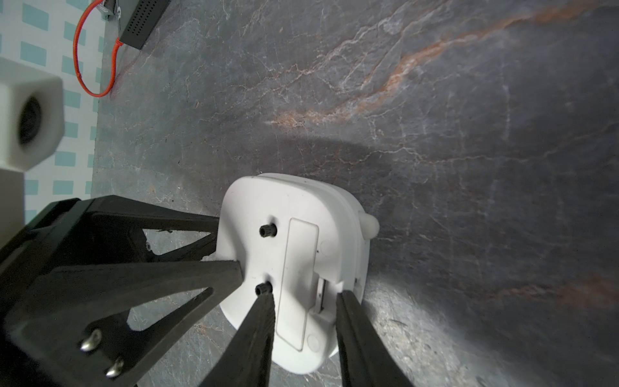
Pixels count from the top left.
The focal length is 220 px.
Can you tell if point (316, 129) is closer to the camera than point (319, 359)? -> no
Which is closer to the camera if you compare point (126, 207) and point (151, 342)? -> point (151, 342)
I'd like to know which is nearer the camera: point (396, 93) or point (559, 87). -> point (559, 87)
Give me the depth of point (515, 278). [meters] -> 0.09
